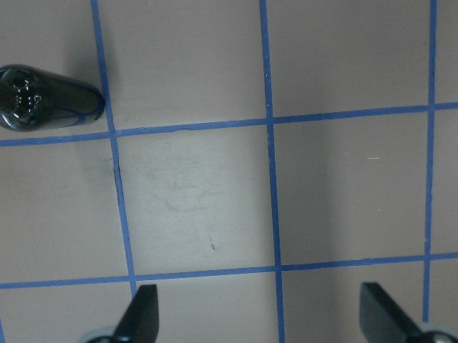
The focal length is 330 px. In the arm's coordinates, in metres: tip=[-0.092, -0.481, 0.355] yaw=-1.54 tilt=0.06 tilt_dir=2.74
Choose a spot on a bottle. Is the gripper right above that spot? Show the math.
Bottle: at (39, 99)
Spot straight below the gripper: (244, 172)
Error right in the image ≈ -0.217 m
Error up in the image ≈ 0.106 m
Image right, in the arm's axes = (cos(yaw), sin(yaw)) = (cos(-1.54), sin(-1.54)) = (0.031, -1.000)
Image up, in the arm's axes = (-sin(yaw), cos(yaw)) = (1.000, 0.031)
Move = error right × image right + error up × image up = -0.217 × (0.031, -1.000) + 0.106 × (1.000, 0.031) = (0.099, 0.220) m
Goal = tip + move = (-0.092, -0.481) + (0.099, 0.220) = (0.007, -0.261) m
Distance to move = √(0.099² + 0.220²) = 0.241 m
Lined up (within 0.02 m)? 0.241 ≥ 0.02, so no
